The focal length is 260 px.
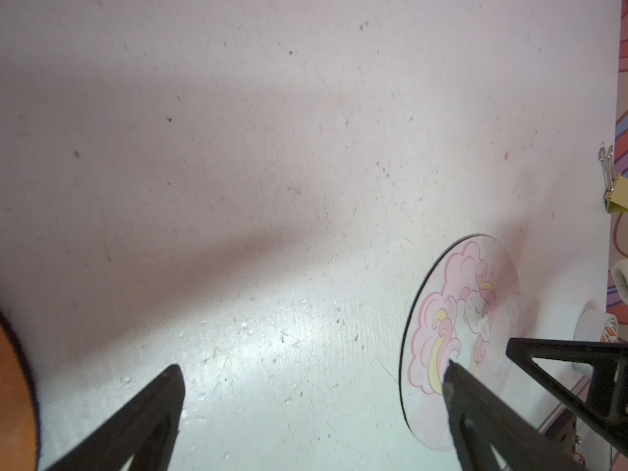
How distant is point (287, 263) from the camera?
145 mm

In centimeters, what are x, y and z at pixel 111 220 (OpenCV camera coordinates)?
(-8.1, -0.6, 10.4)

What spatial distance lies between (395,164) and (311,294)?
0.098 meters

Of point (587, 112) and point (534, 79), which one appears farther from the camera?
point (587, 112)

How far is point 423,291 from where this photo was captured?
204 millimetres

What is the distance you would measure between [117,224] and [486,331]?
300mm

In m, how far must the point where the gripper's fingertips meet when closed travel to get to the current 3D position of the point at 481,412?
0.053

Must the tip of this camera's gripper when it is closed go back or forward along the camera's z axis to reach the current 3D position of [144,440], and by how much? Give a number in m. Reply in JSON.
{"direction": "back", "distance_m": 0.021}

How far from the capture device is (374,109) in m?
0.166

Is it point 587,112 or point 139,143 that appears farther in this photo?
point 587,112

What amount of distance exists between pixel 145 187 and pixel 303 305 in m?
0.096

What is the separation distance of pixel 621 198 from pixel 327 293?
1.660 ft

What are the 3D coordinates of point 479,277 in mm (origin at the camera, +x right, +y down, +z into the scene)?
(150, 35, 241)

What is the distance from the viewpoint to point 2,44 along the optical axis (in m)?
0.085

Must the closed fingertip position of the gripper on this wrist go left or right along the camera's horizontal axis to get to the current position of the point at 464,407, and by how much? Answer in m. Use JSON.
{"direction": "right", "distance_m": 0.048}

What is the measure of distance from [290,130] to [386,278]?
0.111 m

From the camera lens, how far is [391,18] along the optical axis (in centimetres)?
16.7

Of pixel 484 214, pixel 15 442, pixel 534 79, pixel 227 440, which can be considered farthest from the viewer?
pixel 534 79

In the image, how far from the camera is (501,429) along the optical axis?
2.68 inches

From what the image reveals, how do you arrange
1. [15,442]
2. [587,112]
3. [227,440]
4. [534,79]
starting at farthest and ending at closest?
[587,112]
[534,79]
[227,440]
[15,442]

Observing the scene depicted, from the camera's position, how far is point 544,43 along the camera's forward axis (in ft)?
0.882

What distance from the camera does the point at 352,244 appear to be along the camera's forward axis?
16.6cm

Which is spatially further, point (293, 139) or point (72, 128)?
point (293, 139)

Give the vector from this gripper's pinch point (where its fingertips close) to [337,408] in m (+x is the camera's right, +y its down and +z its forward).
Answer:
(0.016, 0.055, 0.075)

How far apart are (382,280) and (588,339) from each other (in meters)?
0.389

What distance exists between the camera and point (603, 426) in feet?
0.589

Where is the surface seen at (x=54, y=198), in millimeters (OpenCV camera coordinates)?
(-95, -13, 95)
